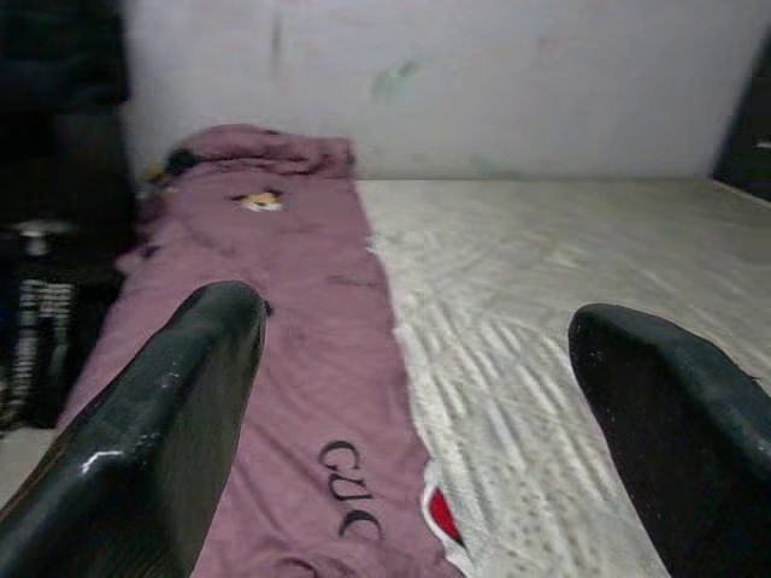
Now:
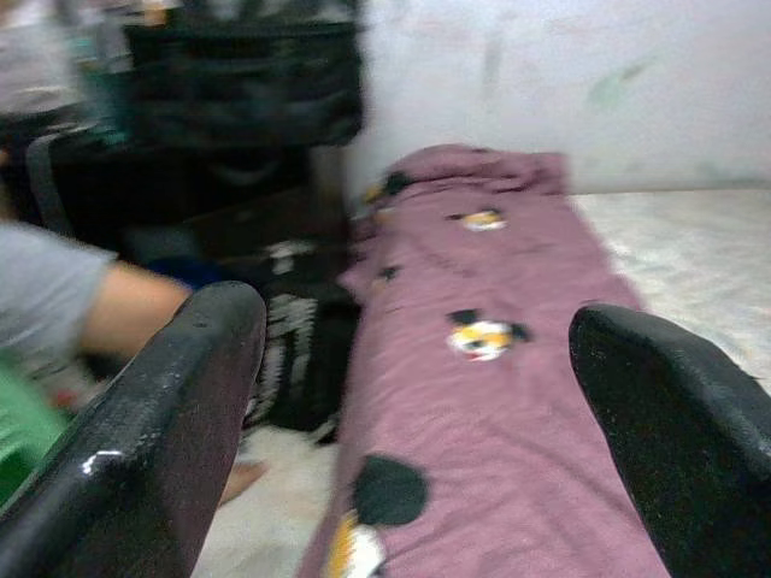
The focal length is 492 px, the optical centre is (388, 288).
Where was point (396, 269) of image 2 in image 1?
[157, 249]
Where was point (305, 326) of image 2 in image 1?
[60, 315]
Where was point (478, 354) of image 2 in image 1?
hidden
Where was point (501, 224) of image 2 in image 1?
[279, 206]
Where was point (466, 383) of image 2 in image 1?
hidden
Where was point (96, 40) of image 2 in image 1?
out of view
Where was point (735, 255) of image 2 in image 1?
[480, 237]
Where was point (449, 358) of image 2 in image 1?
hidden
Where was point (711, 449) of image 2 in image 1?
on the gripper
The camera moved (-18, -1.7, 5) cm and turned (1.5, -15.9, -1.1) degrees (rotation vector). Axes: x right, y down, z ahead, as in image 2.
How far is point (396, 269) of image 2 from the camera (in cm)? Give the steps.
Match in image 1: (157, 249)
Lens distortion: small
With the camera's turn undone = (157, 249) rotated by (-1.5, 15.9, 1.1) degrees = (309, 262)
Disparity in x = 309 - 396 = -87 px
Pixels from centre = 309 - 388 = -79 px
Depth = (focal length · move right - pixels from centre · move ahead) / disparity = (492 · (-18) - (-79) · 5) / (-87) = (-8856 - (-395)) / (-87) = -8461 / (-87) = 97.3 cm
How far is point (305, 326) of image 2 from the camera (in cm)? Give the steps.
Match in image 1: (60, 315)
Lens distortion: small
With the camera's turn undone = (60, 315) rotated by (-1.5, 15.9, 1.1) degrees = (229, 319)
Disparity in x = 229 - 305 = -76 px
Pixels from centre = 229 - 388 = -159 px
Depth = (focal length · move right - pixels from centre · move ahead) / disparity = (492 · (-18) - (-159) · 5) / (-76) = (-8856 - (-795)) / (-76) = -8061 / (-76) = 106.1 cm
